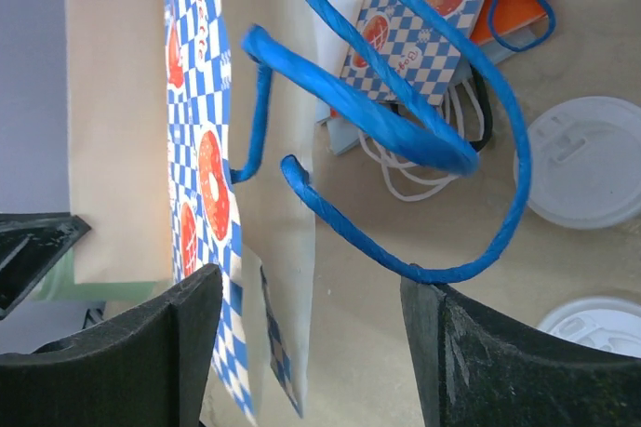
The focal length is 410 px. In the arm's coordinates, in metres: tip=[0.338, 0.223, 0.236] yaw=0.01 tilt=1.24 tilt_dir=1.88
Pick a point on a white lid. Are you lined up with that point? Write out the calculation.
White lid: at (599, 144)
Where the gripper would land if it went straight down: (500, 299)
Error right in the picture ≈ 0.082 m
Error up in the picture ≈ 0.095 m
Picture right, in the arm's axes = (cos(yaw), sin(yaw)) = (cos(0.01), sin(0.01)) = (1.000, 0.010)
Picture up, in the arm's axes = (-sin(yaw), cos(yaw)) = (-0.010, 1.000)
Move = error right × picture right + error up × picture up = 0.082 × (1.000, 0.010) + 0.095 × (-0.010, 1.000) = (0.081, 0.096) m
Target = tip + move = (0.338, 0.223) + (0.081, 0.096) = (0.419, 0.319) m
Distance to move = √(0.081² + 0.096²) = 0.126 m
Lined up (within 0.02 m)? 0.126 ≥ 0.02, so no
